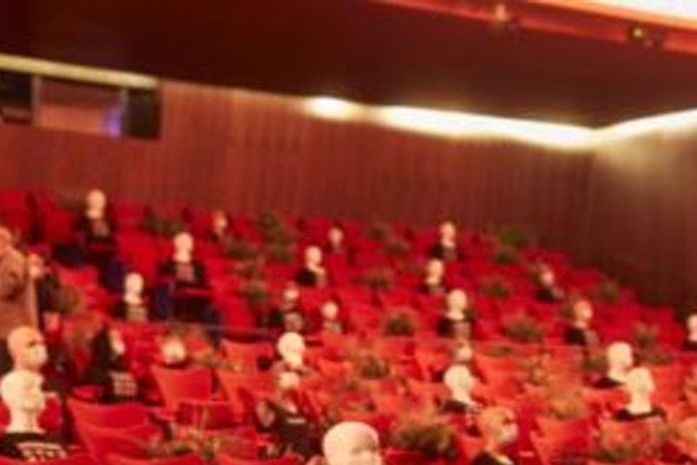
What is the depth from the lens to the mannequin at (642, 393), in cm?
882.8
